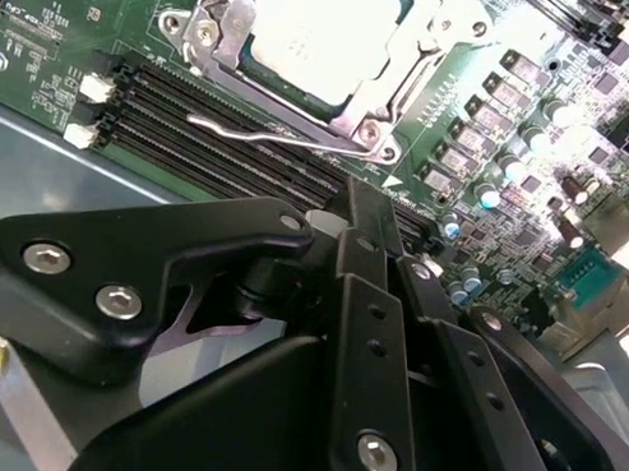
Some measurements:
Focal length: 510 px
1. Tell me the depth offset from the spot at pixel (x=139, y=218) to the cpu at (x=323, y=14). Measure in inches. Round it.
3
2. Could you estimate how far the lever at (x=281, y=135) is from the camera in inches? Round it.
8
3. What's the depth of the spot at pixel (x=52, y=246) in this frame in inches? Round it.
3
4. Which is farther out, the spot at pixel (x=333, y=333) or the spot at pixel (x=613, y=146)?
spot at pixel (x=613, y=146)
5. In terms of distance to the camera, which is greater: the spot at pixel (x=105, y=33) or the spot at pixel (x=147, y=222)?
spot at pixel (x=105, y=33)
